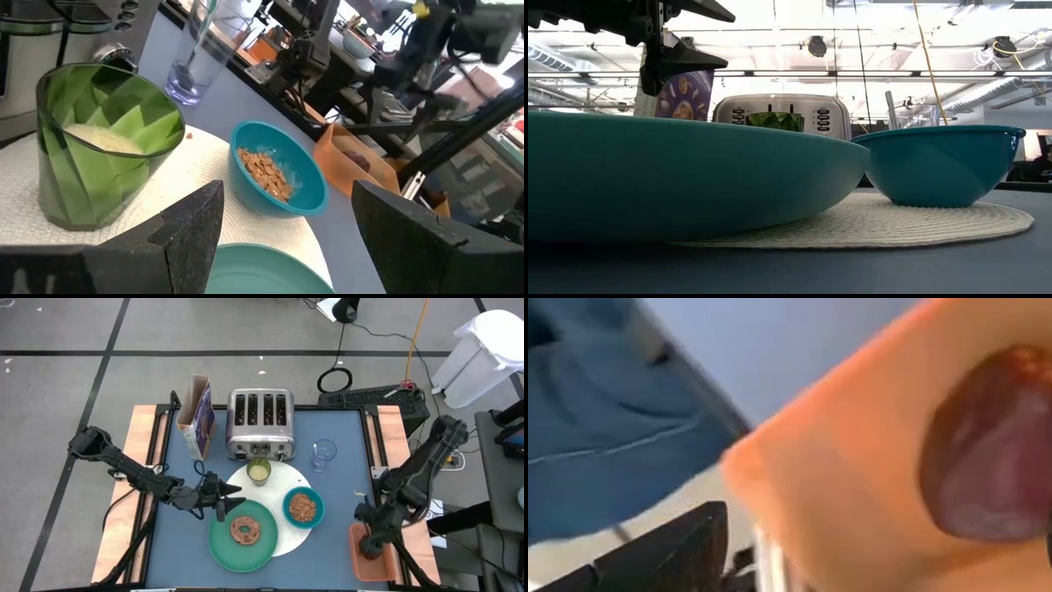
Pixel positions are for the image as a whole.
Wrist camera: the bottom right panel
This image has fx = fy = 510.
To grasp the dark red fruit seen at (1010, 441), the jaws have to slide right.
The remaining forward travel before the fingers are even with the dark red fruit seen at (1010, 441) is 6.9 centimetres.
